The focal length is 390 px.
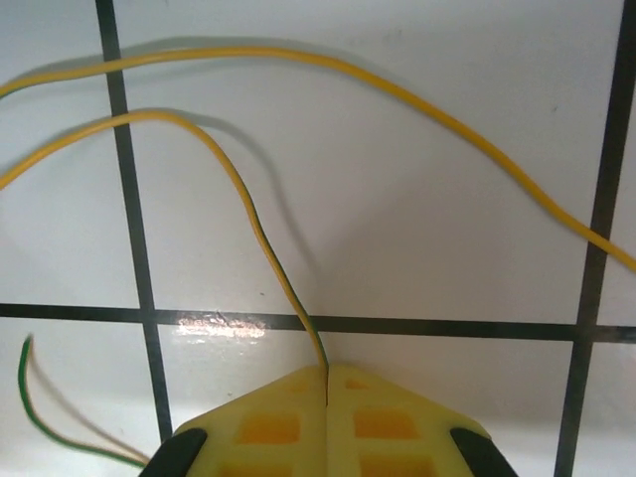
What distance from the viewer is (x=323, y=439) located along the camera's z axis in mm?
61

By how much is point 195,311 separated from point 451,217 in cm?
6.3

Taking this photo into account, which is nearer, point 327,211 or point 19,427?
point 327,211

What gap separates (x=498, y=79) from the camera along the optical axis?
73 mm

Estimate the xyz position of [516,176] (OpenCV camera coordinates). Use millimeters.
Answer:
(39, -13, 76)

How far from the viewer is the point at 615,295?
80 millimetres

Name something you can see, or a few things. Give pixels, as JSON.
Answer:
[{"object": "yellow-green cable", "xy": [251, 214]}]

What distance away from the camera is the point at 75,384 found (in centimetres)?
10.5

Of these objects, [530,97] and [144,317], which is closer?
[530,97]

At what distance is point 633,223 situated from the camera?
2.98 inches

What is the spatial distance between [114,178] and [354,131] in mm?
55

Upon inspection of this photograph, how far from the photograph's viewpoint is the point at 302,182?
8.3cm

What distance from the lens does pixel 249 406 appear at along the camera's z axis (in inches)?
2.84

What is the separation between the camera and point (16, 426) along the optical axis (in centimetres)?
11.2

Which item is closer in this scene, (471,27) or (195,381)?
(471,27)

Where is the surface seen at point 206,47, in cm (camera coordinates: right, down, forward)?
(-2.3, -3.9, 7.9)

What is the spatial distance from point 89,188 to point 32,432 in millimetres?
77
